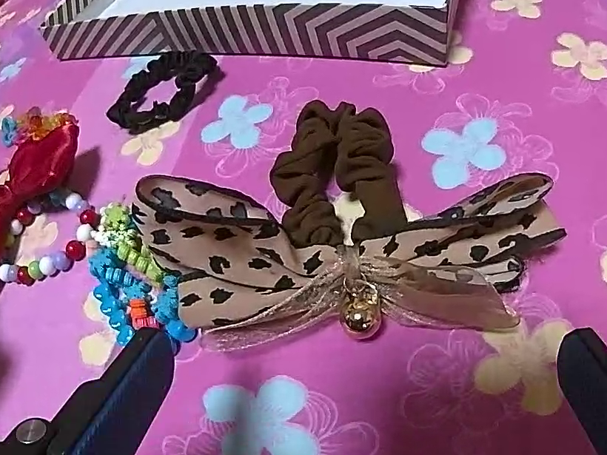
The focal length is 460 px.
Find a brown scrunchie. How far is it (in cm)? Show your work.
Pixel: (348, 143)
Edges: (272, 183), (390, 161)
Span in the image = sqrt((390 - 272)**2 + (183 - 161)**2) = 120 px
True span ~ 4.8 cm
Depth = focal length * true span / span in the image = 460 * 4.8 / 120 = 18.4 cm
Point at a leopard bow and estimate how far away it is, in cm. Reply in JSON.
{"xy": [443, 270], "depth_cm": 14.9}
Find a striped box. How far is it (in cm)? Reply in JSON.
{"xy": [377, 32], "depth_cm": 22.3}
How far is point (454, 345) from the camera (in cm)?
14.9
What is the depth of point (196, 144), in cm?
22.5
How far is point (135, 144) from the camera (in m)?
0.235
